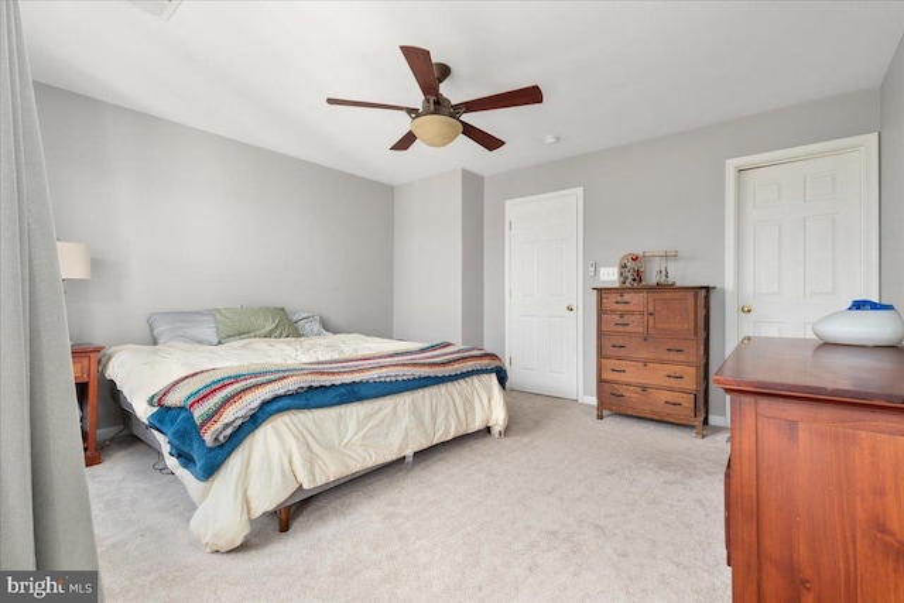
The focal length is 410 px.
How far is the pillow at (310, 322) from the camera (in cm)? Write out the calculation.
Edge pixels: (290, 313), (331, 333)
Actual size ≈ 43.7 cm
Size in the image = √((331 - 290)² + (333 - 313)²) = 46 px
Depth = focal length · actual size / size in the image = 410 · 43.7 / 46 = 389.5 cm
